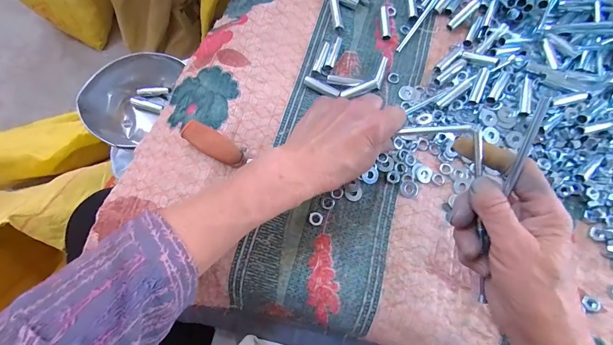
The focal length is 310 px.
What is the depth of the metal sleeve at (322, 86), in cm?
35.5
